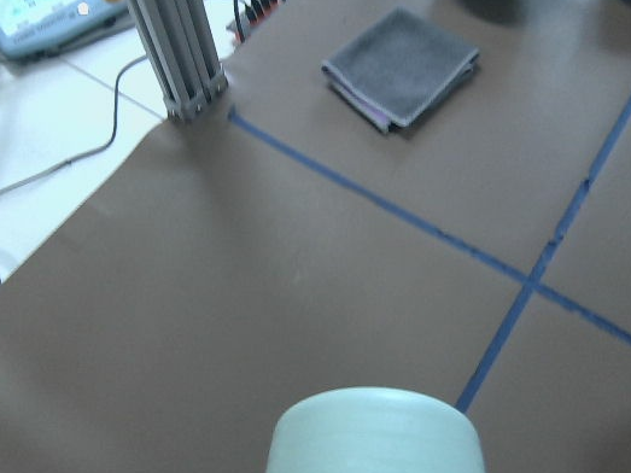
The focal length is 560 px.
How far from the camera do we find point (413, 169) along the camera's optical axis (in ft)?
1.822

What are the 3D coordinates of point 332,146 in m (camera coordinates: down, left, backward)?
(-0.092, -0.017, -0.575)

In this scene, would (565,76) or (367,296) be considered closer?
(367,296)

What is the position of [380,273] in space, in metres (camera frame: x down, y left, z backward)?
(0.033, -0.059, -0.502)

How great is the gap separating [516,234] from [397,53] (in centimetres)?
24.3

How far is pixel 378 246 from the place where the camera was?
0.515 m

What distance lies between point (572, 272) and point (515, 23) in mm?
317

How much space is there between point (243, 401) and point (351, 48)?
1.278 ft

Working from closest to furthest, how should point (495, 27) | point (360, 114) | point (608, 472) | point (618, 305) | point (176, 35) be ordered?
point (608, 472) < point (618, 305) < point (176, 35) < point (360, 114) < point (495, 27)

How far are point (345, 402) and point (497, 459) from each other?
0.339 meters

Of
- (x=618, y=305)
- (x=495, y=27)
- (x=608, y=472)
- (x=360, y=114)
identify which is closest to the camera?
(x=608, y=472)

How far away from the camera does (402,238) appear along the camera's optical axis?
1.698 feet

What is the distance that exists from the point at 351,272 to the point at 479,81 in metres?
0.267

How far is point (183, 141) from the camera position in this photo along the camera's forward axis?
58.8 cm

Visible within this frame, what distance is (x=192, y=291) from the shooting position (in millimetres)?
505

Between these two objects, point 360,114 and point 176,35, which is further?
point 360,114

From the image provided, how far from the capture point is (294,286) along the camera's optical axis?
19.73 inches

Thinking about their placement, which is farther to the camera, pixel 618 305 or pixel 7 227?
pixel 7 227

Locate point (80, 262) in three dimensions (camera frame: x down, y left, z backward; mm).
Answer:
(24, 218, -526)

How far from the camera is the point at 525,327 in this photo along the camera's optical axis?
46.8cm

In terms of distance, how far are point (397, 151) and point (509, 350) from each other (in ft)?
0.735

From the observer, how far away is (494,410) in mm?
437

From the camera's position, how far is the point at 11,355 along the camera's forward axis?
0.485m
